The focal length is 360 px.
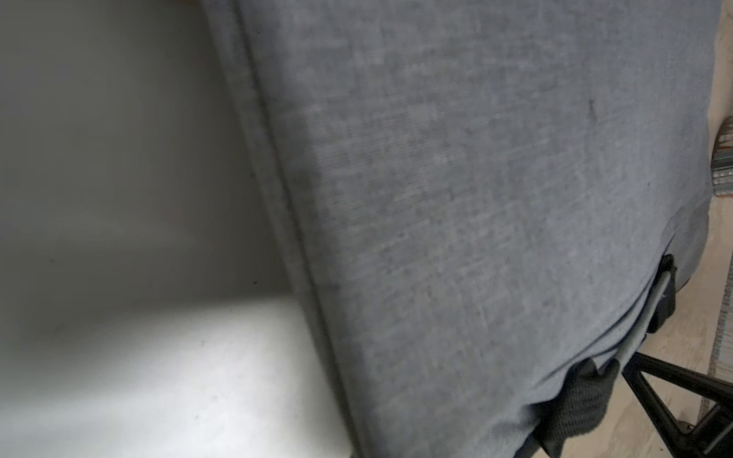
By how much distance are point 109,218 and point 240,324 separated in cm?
4.8

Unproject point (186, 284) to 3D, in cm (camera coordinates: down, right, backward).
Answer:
(1.7, -5.6, -11.9)

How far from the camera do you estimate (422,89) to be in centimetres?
7.0

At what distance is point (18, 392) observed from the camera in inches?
4.06

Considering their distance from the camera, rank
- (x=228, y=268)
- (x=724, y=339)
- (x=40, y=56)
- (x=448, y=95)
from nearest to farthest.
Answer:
(x=448, y=95), (x=40, y=56), (x=228, y=268), (x=724, y=339)

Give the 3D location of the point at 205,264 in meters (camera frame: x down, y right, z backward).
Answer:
(0.011, -0.051, -0.121)

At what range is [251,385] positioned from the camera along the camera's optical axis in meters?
0.132

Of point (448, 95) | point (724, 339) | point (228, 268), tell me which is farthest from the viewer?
point (724, 339)

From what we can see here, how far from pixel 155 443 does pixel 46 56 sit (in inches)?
4.21

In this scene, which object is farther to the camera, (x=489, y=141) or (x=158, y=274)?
(x=158, y=274)

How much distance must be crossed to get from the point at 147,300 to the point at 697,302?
21.19 inches

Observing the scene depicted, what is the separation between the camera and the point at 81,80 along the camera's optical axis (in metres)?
0.102

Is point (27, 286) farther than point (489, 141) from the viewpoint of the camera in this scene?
Yes

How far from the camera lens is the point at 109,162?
0.349 ft

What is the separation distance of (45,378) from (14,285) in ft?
0.083

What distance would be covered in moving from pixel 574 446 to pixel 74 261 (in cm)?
34.8

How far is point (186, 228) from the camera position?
11.7 cm

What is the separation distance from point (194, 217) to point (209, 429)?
68 millimetres

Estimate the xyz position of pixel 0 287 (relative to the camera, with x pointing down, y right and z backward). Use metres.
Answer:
(0.014, -0.091, -0.099)

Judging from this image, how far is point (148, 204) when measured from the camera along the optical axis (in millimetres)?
112

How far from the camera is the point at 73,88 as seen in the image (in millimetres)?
101

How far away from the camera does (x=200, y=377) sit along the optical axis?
0.406ft

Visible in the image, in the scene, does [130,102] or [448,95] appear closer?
[448,95]
